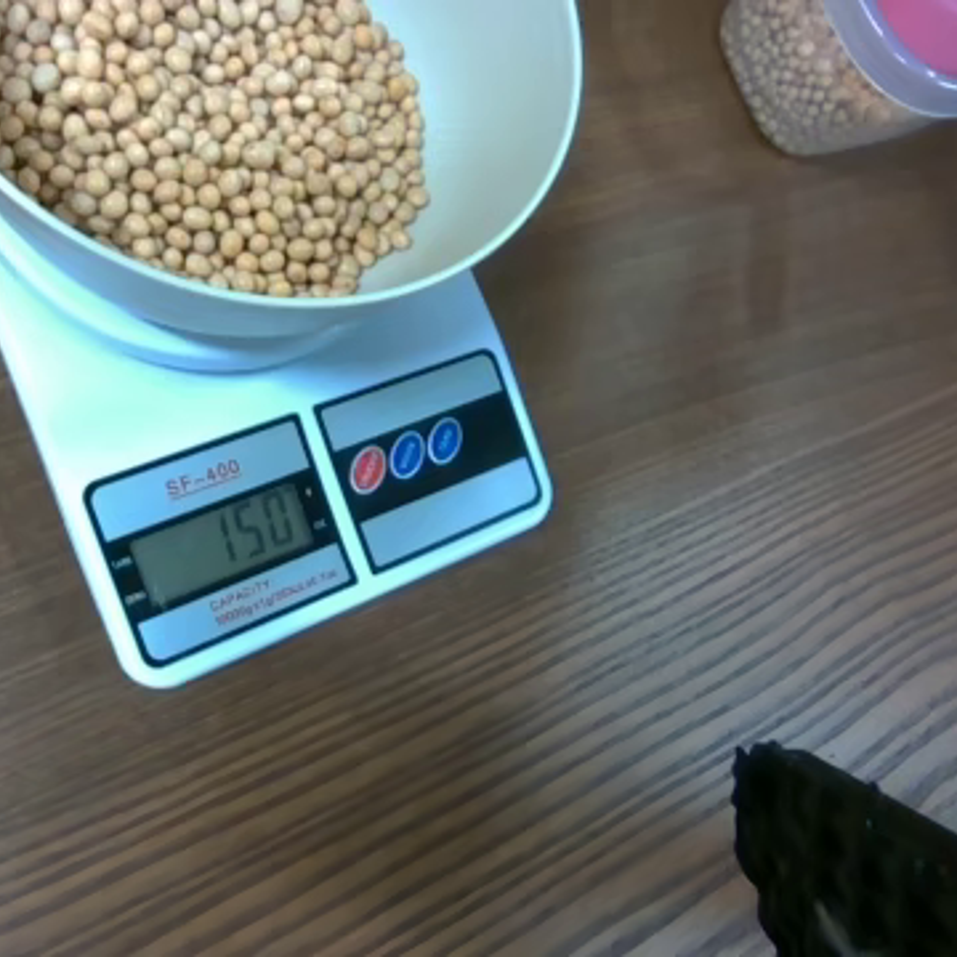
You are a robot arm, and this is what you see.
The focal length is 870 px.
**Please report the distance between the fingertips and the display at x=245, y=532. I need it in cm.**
16.6 centimetres

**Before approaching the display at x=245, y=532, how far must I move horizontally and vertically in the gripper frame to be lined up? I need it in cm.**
3.3 centimetres to the left; 5.5 centimetres down

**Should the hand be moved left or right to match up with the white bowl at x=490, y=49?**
Right

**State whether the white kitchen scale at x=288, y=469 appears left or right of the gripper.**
Left

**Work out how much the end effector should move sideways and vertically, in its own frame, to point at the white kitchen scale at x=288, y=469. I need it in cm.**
2.1 centimetres to the left; 4.0 centimetres down

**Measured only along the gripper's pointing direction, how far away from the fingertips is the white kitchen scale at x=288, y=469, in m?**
0.167 metres

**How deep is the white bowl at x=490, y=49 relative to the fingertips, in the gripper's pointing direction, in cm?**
20.8 centimetres

